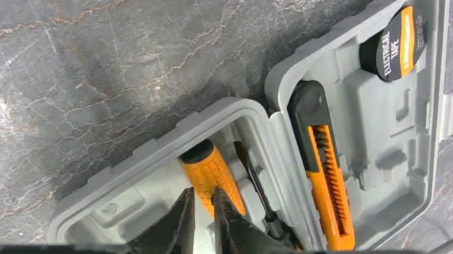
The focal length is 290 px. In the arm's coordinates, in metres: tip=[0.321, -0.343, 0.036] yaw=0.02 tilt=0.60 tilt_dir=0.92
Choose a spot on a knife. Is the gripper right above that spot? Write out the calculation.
Knife: at (326, 185)
Spot straight below the gripper: (202, 192)
Error right in the picture ≈ 0.089 m
Error up in the picture ≈ -0.016 m, after correcting for the viewing angle (in raw pixels, the point is above the landing spot)
Picture right, in the arm's axes = (cos(yaw), sin(yaw)) = (cos(0.02), sin(0.02)) = (1.000, 0.020)
Picture up, in the arm's axes = (-sin(yaw), cos(yaw)) = (-0.020, 1.000)
Move = error right * picture right + error up * picture up = 0.089 * (1.000, 0.020) + (-0.016) * (-0.020, 1.000) = (0.089, -0.014) m
Goal = tip + move = (0.321, -0.343) + (0.089, -0.014) = (0.410, -0.357) m
Length of the move = sqrt(0.089^2 + (-0.014)^2) = 0.090 m
Lined up (within 0.02 m)? 0.090 >= 0.02, so no
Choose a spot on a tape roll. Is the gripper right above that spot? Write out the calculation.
Tape roll: at (399, 43)
Spot straight below the gripper: (202, 192)
Error right in the picture ≈ 0.127 m
Error up in the picture ≈ 0.071 m
Picture right, in the arm's axes = (cos(yaw), sin(yaw)) = (cos(0.02), sin(0.02)) = (1.000, 0.020)
Picture up, in the arm's axes = (-sin(yaw), cos(yaw)) = (-0.020, 1.000)
Move = error right * picture right + error up * picture up = 0.127 * (1.000, 0.020) + 0.071 * (-0.020, 1.000) = (0.126, 0.074) m
Goal = tip + move = (0.321, -0.343) + (0.126, 0.074) = (0.447, -0.269) m
Length of the move = sqrt(0.126^2 + 0.074^2) = 0.146 m
Lined up (within 0.02 m)? 0.146 >= 0.02, so no
